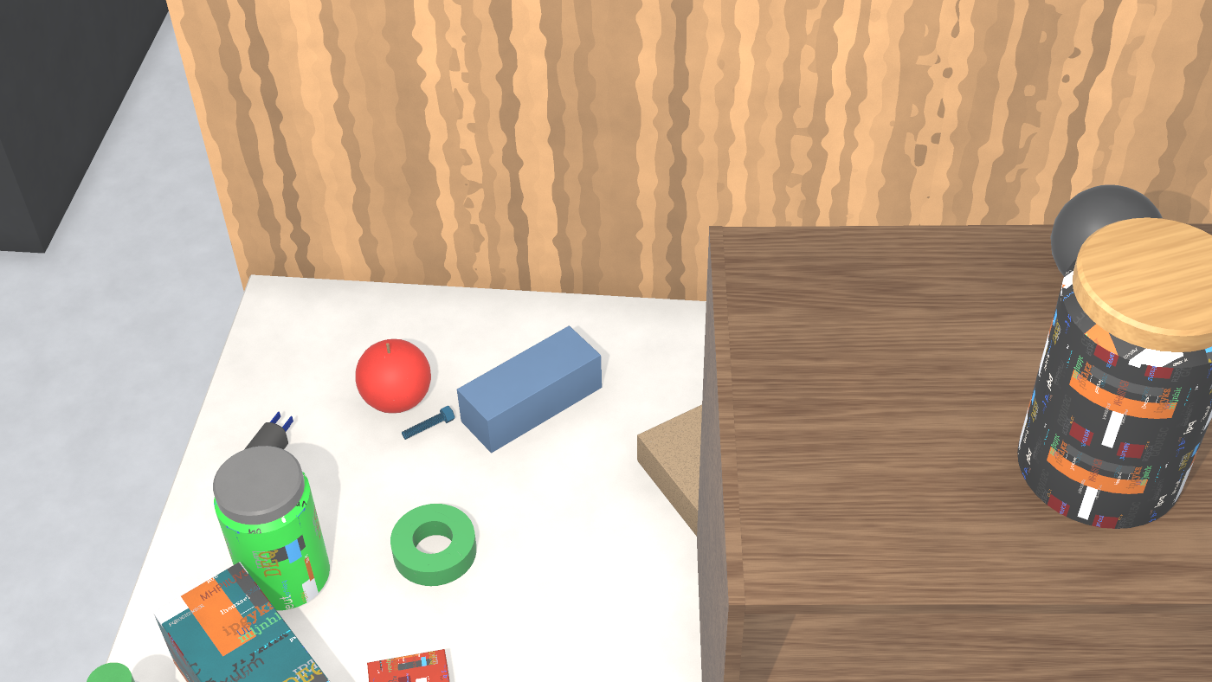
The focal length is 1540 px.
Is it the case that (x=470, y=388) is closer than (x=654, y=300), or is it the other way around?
(x=470, y=388)

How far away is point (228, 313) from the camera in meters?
2.335

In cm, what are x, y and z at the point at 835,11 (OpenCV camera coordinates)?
(17.7, -25.3, 118.6)

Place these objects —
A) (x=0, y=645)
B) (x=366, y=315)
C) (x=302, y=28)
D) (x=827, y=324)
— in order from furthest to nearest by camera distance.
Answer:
(x=0, y=645) → (x=366, y=315) → (x=302, y=28) → (x=827, y=324)

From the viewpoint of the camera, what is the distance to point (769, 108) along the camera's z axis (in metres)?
1.259

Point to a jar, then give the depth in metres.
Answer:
(1124, 376), 0.737 metres

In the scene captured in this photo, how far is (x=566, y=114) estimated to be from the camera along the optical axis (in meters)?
1.285

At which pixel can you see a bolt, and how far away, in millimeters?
(431, 421), 1321 millimeters

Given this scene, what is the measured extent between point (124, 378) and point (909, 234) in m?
1.553

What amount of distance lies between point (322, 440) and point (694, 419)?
32.0 centimetres

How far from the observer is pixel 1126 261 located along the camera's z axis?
0.746 metres

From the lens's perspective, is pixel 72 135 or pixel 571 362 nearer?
pixel 571 362

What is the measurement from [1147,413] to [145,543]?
5.177ft

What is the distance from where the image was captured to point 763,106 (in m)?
1.258

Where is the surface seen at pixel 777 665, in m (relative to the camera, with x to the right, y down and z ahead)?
(0.107, 0.203, 0.961)

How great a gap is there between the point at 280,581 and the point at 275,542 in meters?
0.048

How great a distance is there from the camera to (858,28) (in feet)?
3.919

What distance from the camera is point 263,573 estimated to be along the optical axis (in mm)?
1160

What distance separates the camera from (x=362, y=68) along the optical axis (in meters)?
1.272
